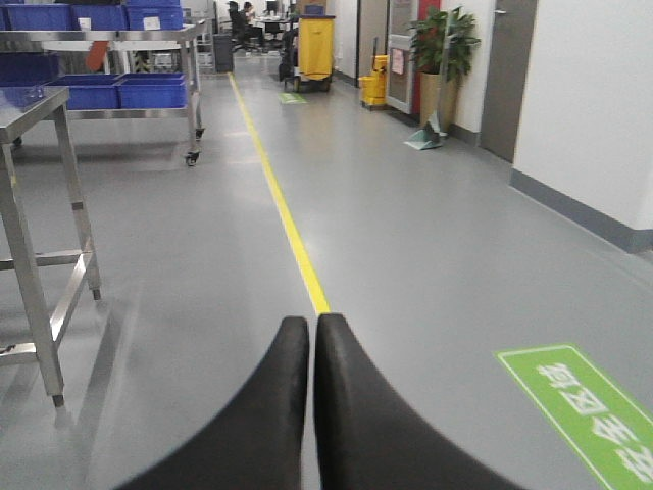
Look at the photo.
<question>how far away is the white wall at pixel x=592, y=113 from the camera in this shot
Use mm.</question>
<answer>2517 mm.</answer>
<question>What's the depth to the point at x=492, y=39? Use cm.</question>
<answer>That's 377.2 cm.</answer>
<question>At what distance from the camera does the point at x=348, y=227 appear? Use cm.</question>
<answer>Around 258.6 cm.</answer>
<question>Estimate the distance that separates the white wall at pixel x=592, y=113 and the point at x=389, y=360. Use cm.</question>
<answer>Looks like 175.2 cm.</answer>
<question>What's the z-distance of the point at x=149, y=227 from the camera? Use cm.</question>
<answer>It's 256.1 cm away.</answer>
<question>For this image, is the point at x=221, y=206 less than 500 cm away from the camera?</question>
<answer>Yes.</answer>
